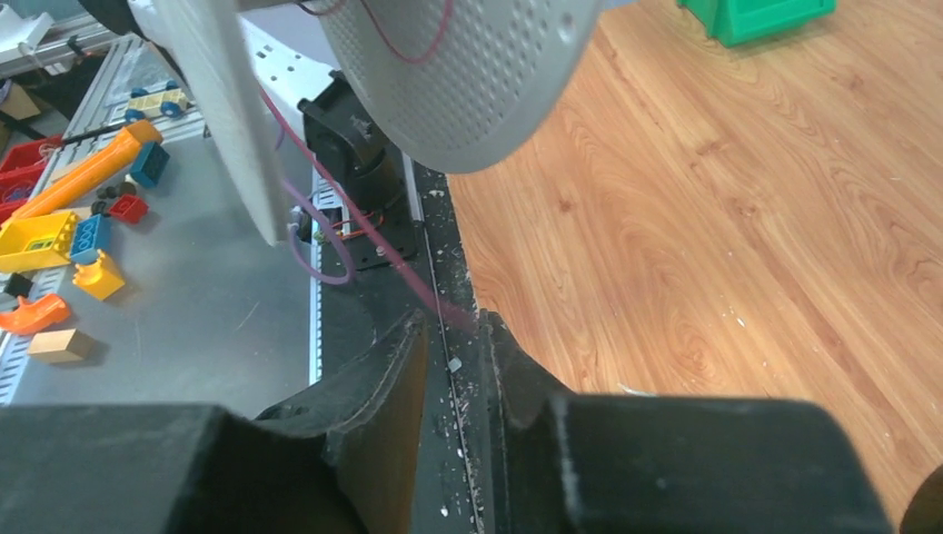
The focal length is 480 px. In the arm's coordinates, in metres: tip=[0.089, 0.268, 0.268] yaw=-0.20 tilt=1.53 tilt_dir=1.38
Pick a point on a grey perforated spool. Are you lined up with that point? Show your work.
Grey perforated spool: at (459, 106)
Where the gripper would land if it went straight down: (526, 495)
Offset right in the image: about 0.012 m, after correcting for the viewing angle (in raw pixels, the point is left of the landing spot)
Offset up in the image: about 0.052 m
Image right, in the arm's axes = (cos(yaw), sin(yaw)) = (cos(-0.20), sin(-0.20)) = (0.980, -0.199)
Image up, in the arm's axes = (-sin(yaw), cos(yaw)) = (0.199, 0.980)
Move = offset right * image right + offset up * image up = 0.012 * (0.980, -0.199) + 0.052 * (0.199, 0.980) = (0.022, 0.049) m
New position = tip + move = (0.089, 0.268) + (0.022, 0.049) = (0.111, 0.317) m
Distance to move = sqrt(0.022^2 + 0.049^2) = 0.054 m
Lined up (within 0.02 m)? 0.054 >= 0.02, so no
